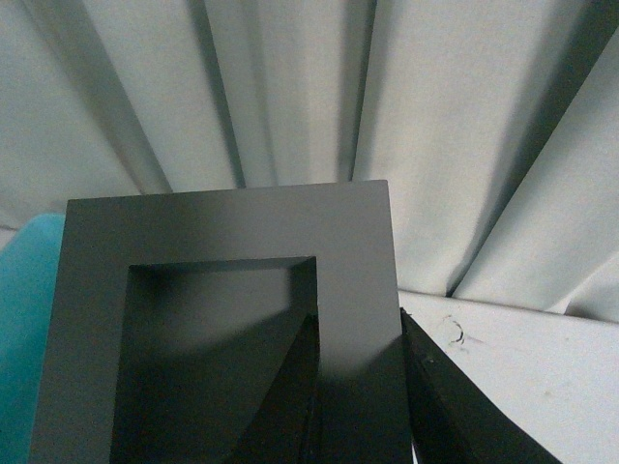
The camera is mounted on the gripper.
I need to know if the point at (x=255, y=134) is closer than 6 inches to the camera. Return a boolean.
False

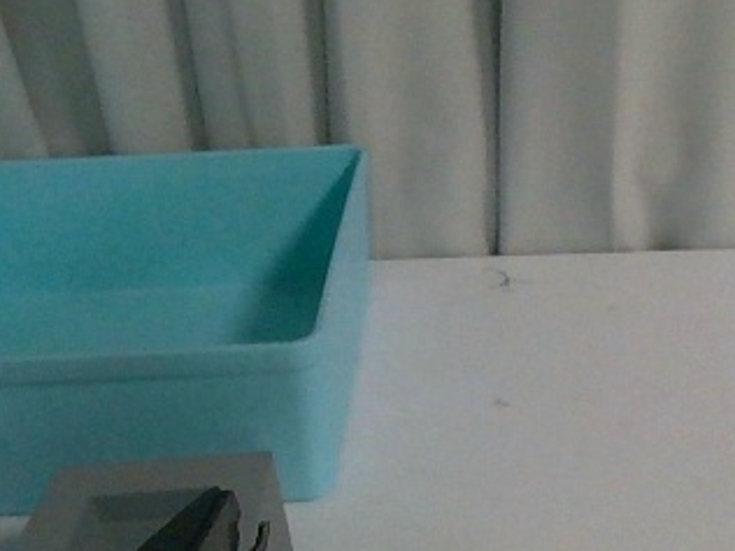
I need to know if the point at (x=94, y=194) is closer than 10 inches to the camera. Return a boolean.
False

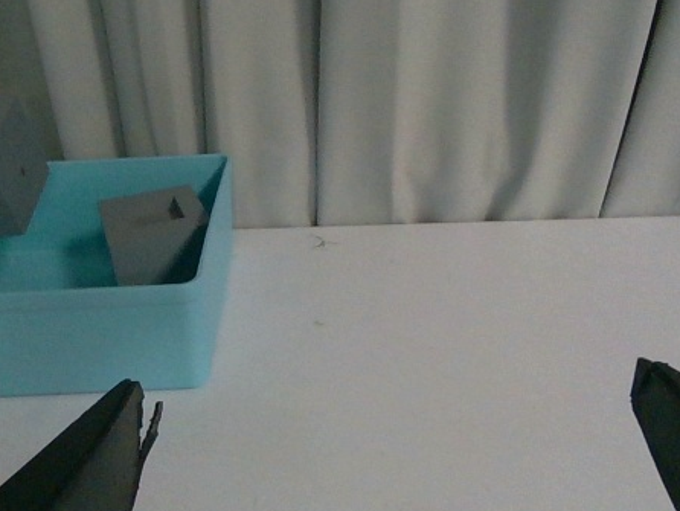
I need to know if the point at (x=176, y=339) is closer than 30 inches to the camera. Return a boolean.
True

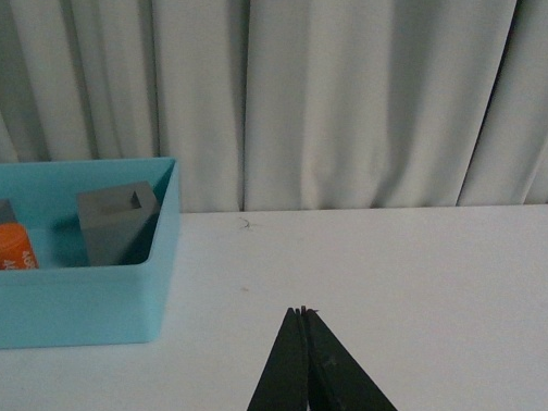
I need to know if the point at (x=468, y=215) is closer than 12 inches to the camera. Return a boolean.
False

